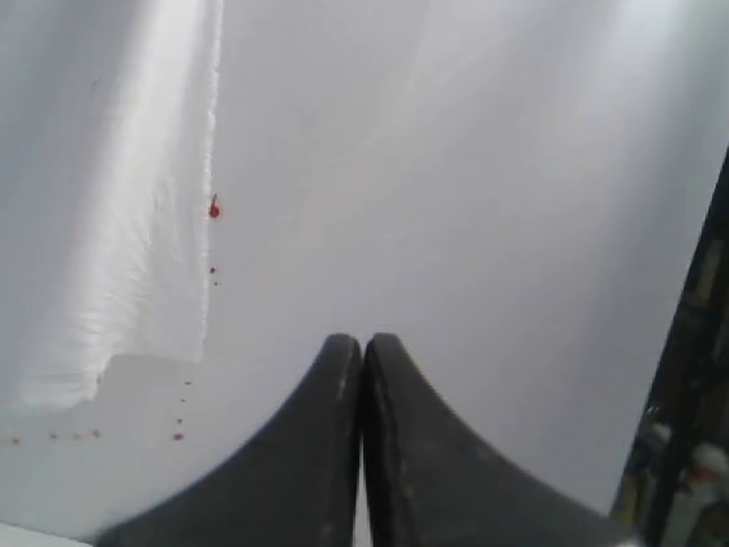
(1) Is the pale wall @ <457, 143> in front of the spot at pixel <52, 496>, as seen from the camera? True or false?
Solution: True.
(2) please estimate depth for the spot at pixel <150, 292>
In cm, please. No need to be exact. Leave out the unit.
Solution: 62
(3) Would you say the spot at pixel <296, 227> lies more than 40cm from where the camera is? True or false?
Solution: True.
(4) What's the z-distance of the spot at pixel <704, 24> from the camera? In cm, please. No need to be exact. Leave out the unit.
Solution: 57
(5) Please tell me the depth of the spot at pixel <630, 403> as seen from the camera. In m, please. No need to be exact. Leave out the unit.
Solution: 0.66
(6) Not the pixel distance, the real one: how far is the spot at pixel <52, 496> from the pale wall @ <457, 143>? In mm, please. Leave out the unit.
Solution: 553
